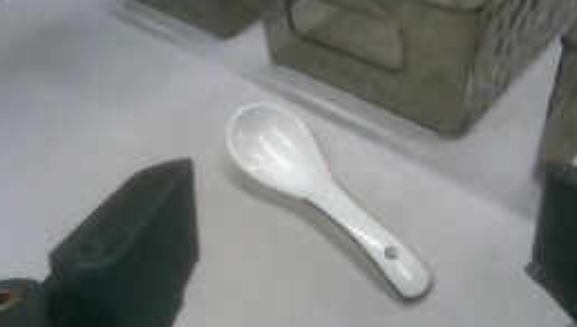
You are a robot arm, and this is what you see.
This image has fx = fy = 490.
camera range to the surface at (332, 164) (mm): 261
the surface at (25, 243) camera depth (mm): 254
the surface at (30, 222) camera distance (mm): 264
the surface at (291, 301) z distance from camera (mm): 207
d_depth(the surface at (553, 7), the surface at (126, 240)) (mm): 213
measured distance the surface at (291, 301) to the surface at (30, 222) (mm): 151
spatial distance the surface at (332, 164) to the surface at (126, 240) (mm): 199
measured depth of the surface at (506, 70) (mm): 264
